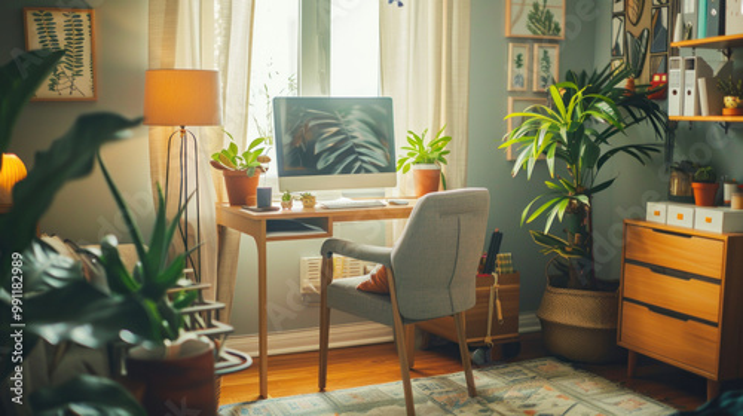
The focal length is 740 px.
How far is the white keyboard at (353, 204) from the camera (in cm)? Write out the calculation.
Edge pixels: (320, 204), (383, 202)
Physical span ≈ 28.5 cm
Span in the image = √((383 − 320)² + (204 − 202)²) = 63 px
Depth = focal length × physical span / span in the image = 740 × 28.5 / 63 = 334.8 cm
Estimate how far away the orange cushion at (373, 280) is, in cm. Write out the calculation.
Edge pixels: (356, 287), (389, 287)
Physical span ≈ 12.9 cm
Span in the image = 389 − 356 = 33 px
Depth = focal length × physical span / span in the image = 740 × 12.9 / 33 = 289.3 cm
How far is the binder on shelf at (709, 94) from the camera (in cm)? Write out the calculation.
Edge pixels: (708, 77), (712, 116)
Physical span ≈ 16.8 cm
Span in the image = √((712 − 708)² + (116 − 77)²) = 39 px
Depth = focal length × physical span / span in the image = 740 × 16.8 / 39 = 318.8 cm
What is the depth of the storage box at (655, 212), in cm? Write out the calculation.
Edge pixels: (658, 201), (658, 223)
Physical span ≈ 9.8 cm
Span in the image = 223 − 201 = 22 px
Depth = focal length × physical span / span in the image = 740 × 9.8 / 22 = 329.6 cm
